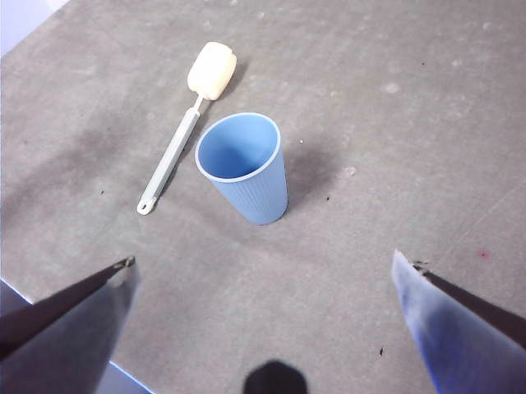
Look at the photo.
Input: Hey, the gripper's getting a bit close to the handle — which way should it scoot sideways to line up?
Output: left
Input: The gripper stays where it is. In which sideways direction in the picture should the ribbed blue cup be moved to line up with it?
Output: right
